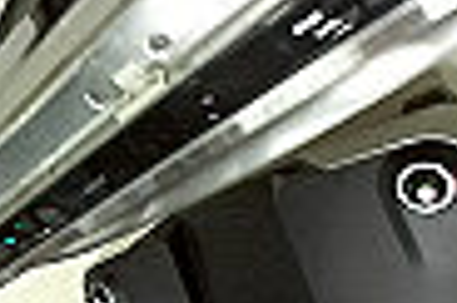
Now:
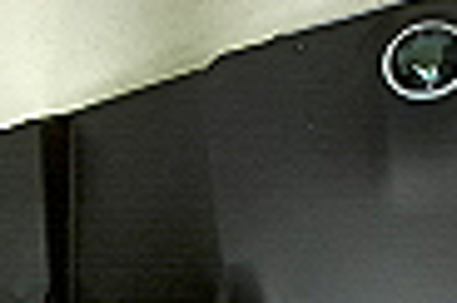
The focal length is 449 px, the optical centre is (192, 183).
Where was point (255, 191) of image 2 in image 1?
[333, 275]
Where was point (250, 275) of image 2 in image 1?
out of view
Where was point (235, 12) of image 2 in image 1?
hidden
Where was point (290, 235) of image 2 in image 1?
[363, 301]
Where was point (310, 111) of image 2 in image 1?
[357, 221]
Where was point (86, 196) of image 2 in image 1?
[210, 276]
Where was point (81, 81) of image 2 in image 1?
hidden
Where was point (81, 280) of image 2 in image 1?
out of view
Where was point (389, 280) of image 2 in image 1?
out of view
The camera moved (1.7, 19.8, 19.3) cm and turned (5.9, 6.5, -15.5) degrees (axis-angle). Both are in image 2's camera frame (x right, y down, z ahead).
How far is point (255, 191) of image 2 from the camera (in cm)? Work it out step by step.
Same point in image 1: (333, 275)
Lens distortion: small
Without the rotation = (333, 275) rotated by (-5.9, -6.5, 15.5) degrees = (247, 349)
Parallax in y = 349 - 191 = 158 px
Pixels from centre = 349 - 183 = 166 px
Depth = (focal length * move down - pixels from centre * move ahead) / parallax = (449 * 19.8 - 166 * 19.3) / 158 = (8890.2 - 3203.8) / 158 = 5686.4 / 158 = 36.0 cm
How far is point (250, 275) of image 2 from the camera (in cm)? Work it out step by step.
Same point in image 1: out of view, so can't triangulate
Depth ~ 35.3 cm
